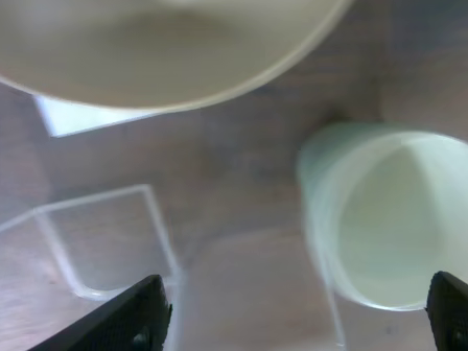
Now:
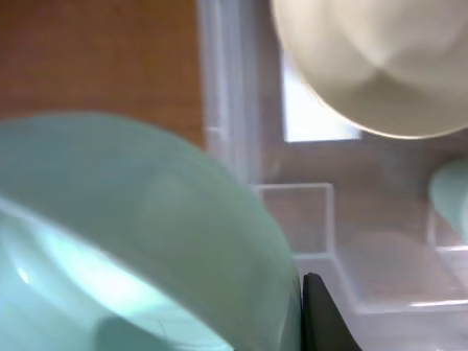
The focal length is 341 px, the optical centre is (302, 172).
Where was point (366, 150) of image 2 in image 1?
[190, 124]
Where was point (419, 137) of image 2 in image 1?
[202, 100]
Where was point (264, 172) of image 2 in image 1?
[46, 186]
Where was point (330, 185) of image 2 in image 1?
[147, 187]
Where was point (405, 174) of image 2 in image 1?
[260, 148]
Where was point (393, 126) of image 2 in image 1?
[162, 88]
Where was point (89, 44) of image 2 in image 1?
out of view
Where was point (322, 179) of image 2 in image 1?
[133, 177]
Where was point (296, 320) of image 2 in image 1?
on the gripper
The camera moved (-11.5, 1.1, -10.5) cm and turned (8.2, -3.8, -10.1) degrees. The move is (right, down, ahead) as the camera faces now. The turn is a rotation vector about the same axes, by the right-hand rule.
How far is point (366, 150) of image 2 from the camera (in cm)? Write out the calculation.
Same point in image 1: (190, 124)
Lens distortion: small
Without the rotation = (190, 124) rotated by (-8.2, 3.8, 10.1) degrees = (221, 157)
Disparity in x = 221 - 366 = -145 px
Pixels from centre = 221 - 302 = -81 px
Depth = (focal length * move right - pixels from centre * move ahead) / disparity = (341 * (-11.5) - (-81) * (-10.5)) / (-145) = (-3921.5 - 850.5) / (-145) = -4772 / (-145) = 32.9 cm
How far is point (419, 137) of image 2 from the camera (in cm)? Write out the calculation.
Same point in image 1: (202, 100)
Lens distortion: small
Without the rotation = (202, 100) rotated by (-8.2, 3.8, 10.1) degrees = (237, 137)
Disparity in x = 237 - 419 = -182 px
Pixels from centre = 237 - 302 = -65 px
Depth = (focal length * move right - pixels from centre * move ahead) / disparity = (341 * (-11.5) - (-65) * (-10.5)) / (-182) = (-3921.5 - 682.5) / (-182) = -4604 / (-182) = 25.3 cm
